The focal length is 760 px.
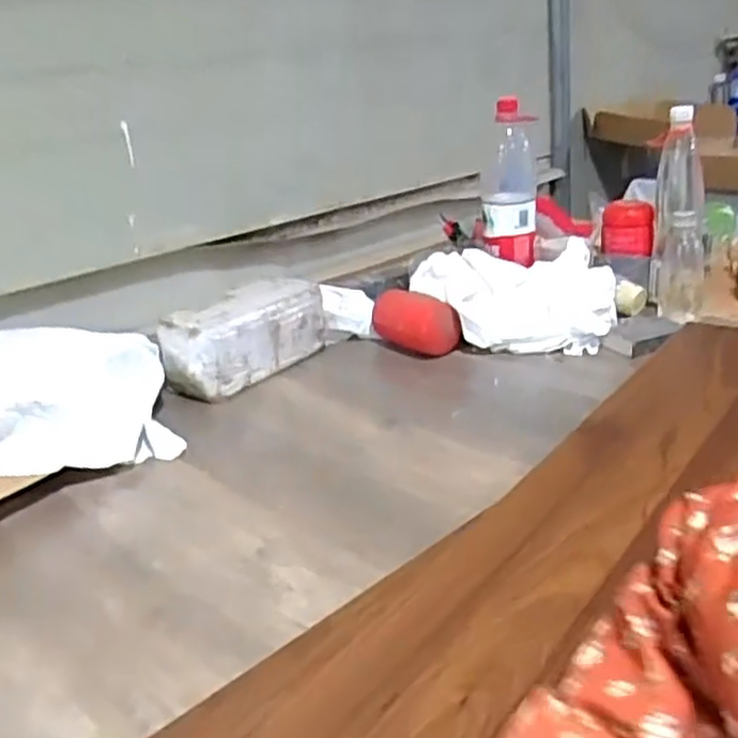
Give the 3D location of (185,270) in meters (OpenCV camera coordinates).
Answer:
(-0.313, -0.168, 1.334)

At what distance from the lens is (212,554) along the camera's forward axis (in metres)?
0.681

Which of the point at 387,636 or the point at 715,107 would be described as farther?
the point at 715,107

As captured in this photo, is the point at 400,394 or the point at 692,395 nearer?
the point at 692,395

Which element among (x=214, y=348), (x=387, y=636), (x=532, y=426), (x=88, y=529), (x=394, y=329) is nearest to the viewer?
(x=387, y=636)

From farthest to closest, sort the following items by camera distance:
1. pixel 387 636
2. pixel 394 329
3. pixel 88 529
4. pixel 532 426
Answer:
1. pixel 394 329
2. pixel 532 426
3. pixel 88 529
4. pixel 387 636

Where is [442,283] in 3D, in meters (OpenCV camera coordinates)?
(0.105, -0.120, 1.084)

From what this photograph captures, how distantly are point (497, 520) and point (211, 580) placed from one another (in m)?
0.248

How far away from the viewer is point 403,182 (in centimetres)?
183.2

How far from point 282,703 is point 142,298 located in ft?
3.009

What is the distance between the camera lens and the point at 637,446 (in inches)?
27.24

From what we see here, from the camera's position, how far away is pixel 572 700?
320 millimetres

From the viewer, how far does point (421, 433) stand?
0.868 meters

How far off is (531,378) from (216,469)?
41.7 cm

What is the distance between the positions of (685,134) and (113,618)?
1000 mm

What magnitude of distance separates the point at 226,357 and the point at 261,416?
0.100 meters

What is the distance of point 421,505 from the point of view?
740 millimetres

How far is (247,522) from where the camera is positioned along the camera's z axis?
730mm

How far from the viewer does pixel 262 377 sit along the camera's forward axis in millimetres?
1039

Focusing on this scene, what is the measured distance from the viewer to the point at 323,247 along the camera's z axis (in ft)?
5.144

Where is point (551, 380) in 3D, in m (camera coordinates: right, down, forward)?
(0.234, 0.015, 0.967)

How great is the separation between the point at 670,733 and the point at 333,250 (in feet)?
4.490

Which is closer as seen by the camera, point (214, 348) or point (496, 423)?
point (496, 423)
